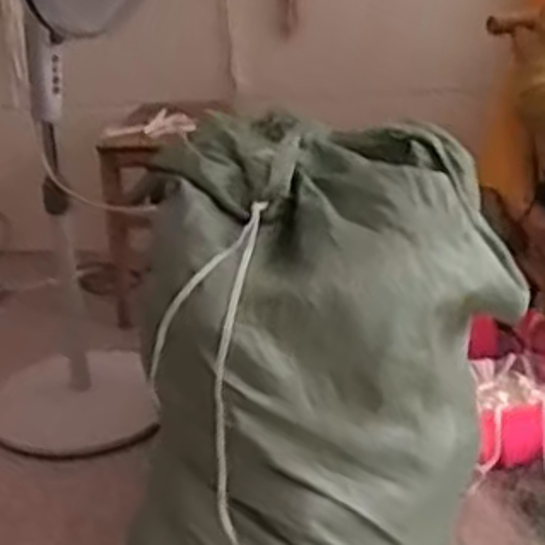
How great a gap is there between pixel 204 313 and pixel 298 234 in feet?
0.589

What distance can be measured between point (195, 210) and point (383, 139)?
313 millimetres

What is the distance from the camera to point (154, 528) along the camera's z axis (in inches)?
55.53

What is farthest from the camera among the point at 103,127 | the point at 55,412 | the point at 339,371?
the point at 103,127

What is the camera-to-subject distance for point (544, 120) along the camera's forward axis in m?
1.856

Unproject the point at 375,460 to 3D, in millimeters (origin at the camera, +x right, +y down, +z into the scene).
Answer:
(125, 232, 1313)

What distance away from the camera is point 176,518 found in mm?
1360

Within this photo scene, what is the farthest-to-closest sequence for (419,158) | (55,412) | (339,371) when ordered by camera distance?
(55,412) → (419,158) → (339,371)

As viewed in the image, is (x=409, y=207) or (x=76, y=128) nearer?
(x=409, y=207)

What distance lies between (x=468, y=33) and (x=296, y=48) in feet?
1.373

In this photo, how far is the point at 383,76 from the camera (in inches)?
97.17

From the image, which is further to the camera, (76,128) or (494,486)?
(76,128)

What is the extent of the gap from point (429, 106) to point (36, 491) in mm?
1375

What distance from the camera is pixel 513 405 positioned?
1.671 meters

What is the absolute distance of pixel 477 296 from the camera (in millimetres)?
1318

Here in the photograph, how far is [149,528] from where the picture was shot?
1420 mm

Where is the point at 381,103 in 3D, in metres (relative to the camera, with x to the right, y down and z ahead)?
(0.257, -0.402, 2.498)

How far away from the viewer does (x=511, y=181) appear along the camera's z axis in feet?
8.863

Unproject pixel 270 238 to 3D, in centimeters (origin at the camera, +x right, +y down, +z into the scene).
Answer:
(-0.3, -4.3, 131.6)

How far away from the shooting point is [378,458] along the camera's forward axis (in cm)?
131.4

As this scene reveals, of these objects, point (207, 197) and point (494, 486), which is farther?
point (494, 486)

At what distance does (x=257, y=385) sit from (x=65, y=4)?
0.662 m

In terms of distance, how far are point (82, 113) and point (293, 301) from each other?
0.912m
